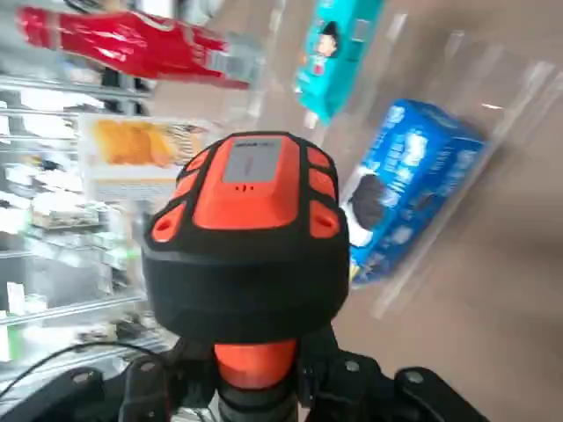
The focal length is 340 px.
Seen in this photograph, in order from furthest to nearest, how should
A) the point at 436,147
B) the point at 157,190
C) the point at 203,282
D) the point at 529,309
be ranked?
the point at 157,190, the point at 529,309, the point at 436,147, the point at 203,282

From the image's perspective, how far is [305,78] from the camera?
0.305 metres

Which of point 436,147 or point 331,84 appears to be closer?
point 436,147

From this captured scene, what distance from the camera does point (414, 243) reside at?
339 mm

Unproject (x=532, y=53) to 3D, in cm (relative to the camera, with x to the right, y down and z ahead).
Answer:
(19.3, -12.5, 26.2)

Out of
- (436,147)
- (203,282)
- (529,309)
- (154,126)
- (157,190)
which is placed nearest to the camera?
(203,282)

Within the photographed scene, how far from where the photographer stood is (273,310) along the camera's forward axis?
0.078m

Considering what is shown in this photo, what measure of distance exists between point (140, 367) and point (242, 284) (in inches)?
2.04

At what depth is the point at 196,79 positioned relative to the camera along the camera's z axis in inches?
12.22

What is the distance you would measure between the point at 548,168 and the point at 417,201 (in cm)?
9.9

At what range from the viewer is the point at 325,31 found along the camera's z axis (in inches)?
10.88

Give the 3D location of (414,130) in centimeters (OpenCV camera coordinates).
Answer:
(10.0, -6.5, 26.0)

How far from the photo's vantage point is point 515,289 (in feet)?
0.938

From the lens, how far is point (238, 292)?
76 mm

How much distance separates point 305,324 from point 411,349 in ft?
1.172

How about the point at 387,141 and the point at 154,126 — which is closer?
the point at 387,141

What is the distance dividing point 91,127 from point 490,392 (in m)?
0.461

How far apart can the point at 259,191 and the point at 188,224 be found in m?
0.021

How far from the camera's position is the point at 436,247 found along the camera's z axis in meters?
0.346

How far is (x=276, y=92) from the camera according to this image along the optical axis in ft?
1.132

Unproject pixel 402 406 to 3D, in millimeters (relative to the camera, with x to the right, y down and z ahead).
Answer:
(32, 51, 90)

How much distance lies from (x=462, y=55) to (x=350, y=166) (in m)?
0.155

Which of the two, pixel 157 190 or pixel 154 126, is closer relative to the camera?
pixel 157 190
